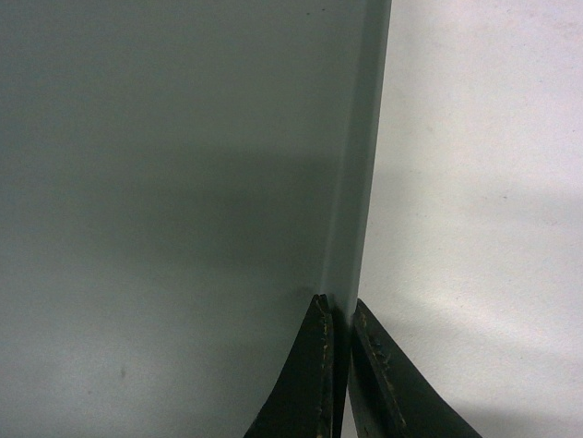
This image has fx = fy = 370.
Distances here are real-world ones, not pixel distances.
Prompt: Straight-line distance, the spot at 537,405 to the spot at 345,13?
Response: Approximately 0.14m.

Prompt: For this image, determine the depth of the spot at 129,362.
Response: Approximately 0.11m.

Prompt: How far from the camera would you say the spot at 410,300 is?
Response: Approximately 0.12m.

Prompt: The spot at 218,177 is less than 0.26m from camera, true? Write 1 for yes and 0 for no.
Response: 1

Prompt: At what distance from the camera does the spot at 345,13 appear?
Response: Approximately 0.14m.

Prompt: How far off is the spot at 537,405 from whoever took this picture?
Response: Approximately 0.11m.

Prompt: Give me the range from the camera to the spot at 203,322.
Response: Approximately 0.11m.

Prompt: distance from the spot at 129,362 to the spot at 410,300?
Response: Approximately 0.09m.

